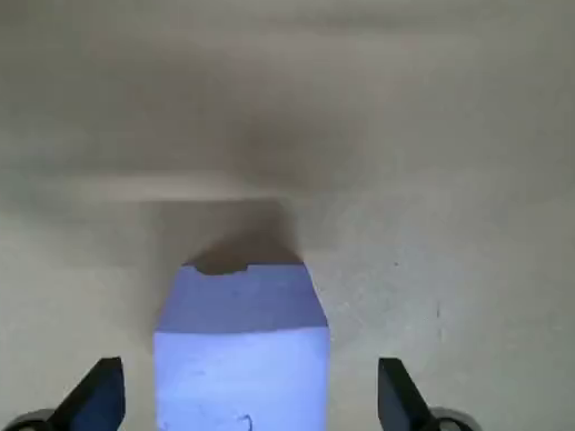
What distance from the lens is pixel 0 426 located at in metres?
0.21

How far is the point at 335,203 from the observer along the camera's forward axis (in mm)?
198

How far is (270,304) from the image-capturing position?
0.510ft

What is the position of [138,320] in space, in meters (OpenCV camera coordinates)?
(-0.070, 0.050, 0.201)

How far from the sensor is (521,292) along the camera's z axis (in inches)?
8.64

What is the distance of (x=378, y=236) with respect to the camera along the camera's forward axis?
0.669ft

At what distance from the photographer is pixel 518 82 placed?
0.19 meters

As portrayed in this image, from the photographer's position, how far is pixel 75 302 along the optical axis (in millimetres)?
196

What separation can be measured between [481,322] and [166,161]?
17.4 centimetres

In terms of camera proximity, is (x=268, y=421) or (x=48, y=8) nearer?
(x=268, y=421)

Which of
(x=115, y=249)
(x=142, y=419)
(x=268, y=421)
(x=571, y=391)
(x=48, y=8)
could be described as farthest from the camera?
(x=571, y=391)

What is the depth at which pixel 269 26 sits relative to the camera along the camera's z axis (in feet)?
0.58

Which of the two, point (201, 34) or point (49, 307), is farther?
point (49, 307)

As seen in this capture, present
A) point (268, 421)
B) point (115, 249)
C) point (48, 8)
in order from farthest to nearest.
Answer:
point (115, 249), point (48, 8), point (268, 421)

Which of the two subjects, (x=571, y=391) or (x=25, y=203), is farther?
(x=571, y=391)

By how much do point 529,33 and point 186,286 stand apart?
18.3cm

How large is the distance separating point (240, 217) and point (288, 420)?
3.46 inches

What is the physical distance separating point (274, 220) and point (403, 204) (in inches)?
2.38

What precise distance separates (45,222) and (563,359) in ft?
0.88

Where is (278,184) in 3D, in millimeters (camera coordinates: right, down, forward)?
(-4, -14, 193)

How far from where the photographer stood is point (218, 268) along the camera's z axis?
7.84 inches

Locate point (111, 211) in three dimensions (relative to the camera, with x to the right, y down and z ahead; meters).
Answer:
(-0.078, -0.002, 0.188)

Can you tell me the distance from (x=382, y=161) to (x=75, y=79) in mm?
135
